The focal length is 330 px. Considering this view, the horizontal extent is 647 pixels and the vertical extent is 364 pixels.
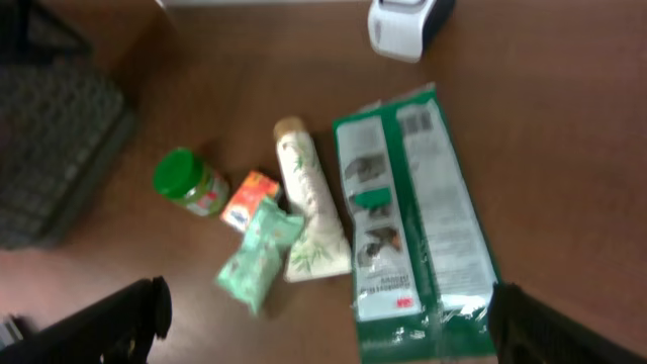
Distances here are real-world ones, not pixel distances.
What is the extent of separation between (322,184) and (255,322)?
0.175m

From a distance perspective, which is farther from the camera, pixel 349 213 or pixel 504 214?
pixel 349 213

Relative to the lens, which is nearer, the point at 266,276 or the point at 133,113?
the point at 266,276

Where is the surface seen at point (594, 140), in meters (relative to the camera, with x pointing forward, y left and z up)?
(0.323, -0.273, 0.041)

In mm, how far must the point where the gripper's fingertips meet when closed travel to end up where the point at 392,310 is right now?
241

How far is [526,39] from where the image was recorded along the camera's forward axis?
0.411m

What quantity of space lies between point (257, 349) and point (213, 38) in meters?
0.654

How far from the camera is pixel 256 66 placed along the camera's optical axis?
2.021 feet

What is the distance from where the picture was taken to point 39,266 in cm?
58.3

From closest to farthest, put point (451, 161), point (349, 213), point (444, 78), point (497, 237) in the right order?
point (497, 237) → point (451, 161) → point (349, 213) → point (444, 78)

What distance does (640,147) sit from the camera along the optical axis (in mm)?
305

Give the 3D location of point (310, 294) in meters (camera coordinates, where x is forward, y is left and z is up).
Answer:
(0.362, 0.011, -0.126)

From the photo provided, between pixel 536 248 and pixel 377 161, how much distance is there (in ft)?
0.587

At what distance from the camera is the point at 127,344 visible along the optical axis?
0.083 m

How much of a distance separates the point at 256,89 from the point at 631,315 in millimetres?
552

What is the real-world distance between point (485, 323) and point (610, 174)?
0.183 meters

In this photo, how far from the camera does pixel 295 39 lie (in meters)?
0.609

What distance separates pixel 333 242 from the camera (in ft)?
1.161

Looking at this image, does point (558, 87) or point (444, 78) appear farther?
point (444, 78)

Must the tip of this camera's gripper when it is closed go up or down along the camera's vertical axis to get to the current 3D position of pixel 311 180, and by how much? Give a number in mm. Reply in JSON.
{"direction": "up", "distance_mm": 35}

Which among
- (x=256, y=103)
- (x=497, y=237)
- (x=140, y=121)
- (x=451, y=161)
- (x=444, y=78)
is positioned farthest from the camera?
(x=140, y=121)

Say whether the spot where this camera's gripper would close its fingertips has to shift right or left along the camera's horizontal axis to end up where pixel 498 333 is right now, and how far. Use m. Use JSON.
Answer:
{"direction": "right", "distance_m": 0.049}

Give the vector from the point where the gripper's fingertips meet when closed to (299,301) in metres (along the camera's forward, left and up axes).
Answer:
(0.268, 0.023, -0.099)

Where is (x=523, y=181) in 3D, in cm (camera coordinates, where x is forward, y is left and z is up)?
(33.1, -20.6, -0.1)

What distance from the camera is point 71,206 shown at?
602 millimetres

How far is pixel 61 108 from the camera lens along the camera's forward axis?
1.809ft

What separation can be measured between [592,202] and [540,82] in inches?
6.07
